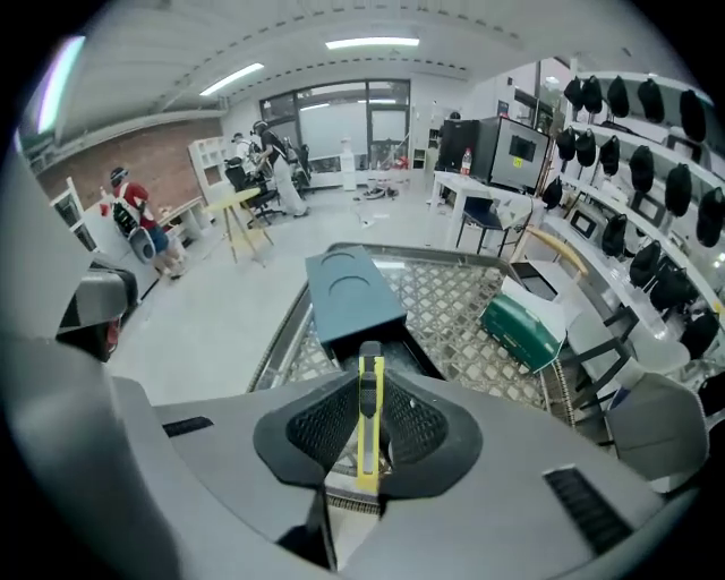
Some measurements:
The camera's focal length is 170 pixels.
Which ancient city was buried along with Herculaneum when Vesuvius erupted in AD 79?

Pompeii

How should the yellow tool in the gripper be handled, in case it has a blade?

Keep any blade retracted and away from fingers.

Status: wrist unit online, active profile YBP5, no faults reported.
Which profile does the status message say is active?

YBP5

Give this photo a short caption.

Gripper at work in a busy workshop

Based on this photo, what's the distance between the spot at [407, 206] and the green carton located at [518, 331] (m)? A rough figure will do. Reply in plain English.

~2.8 metres

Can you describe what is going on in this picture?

A gripper holds a yellow and black tool above a table with a patterned cover, where a dark box and a green carton sit. Behind it is a bright white room with a few people near the left side and back, some chairs and tables, and shelves of black items along the right.

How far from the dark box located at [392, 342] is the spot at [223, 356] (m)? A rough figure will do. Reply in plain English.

Around 1.3 metres.

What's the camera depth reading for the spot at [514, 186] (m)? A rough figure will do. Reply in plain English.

It's about 0.9 metres away.

